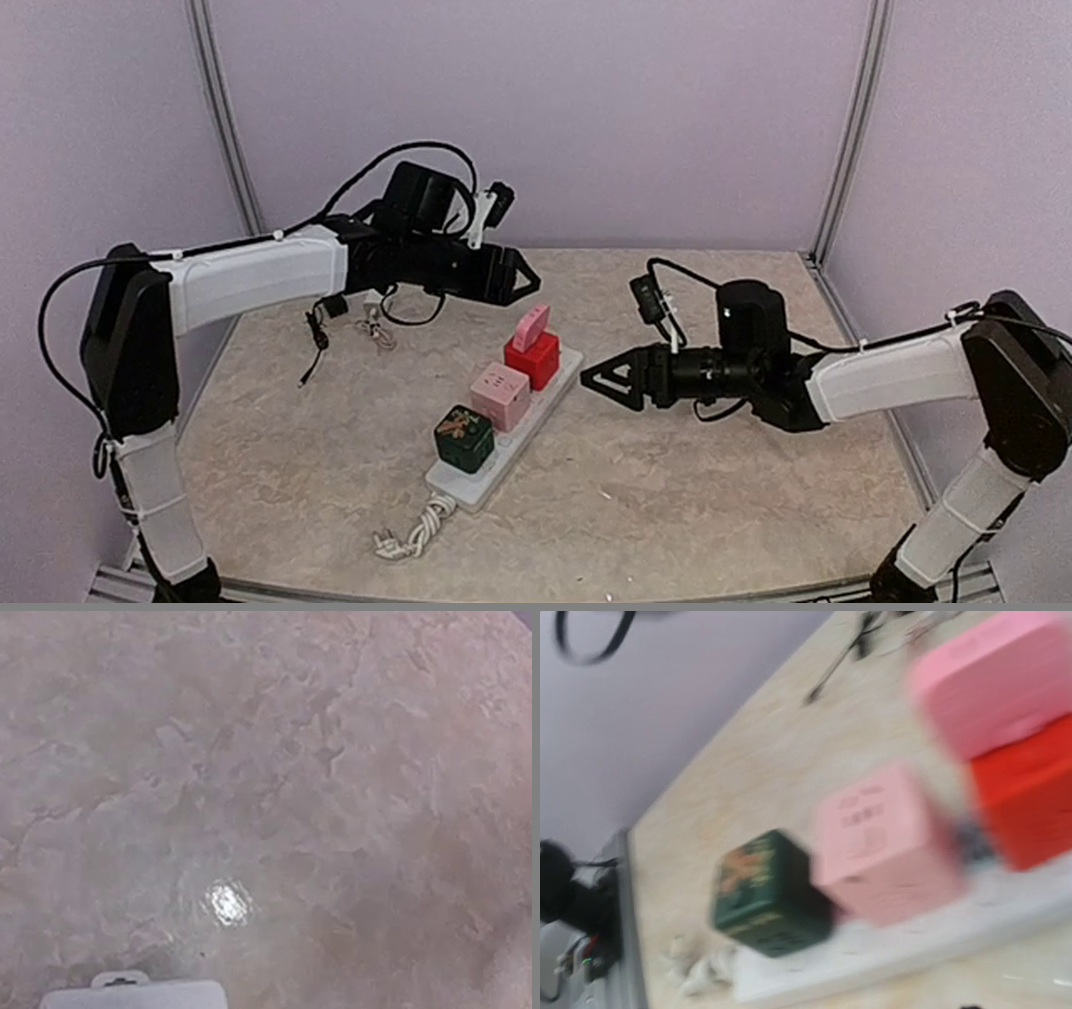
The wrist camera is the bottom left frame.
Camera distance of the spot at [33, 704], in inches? 13.5 inches
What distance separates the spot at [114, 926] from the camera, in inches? 11.8 inches
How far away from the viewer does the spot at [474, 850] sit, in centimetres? 41.2 centimetres
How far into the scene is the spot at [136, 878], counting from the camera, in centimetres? 31.6 centimetres
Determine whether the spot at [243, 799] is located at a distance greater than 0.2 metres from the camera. yes
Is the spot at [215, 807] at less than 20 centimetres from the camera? no
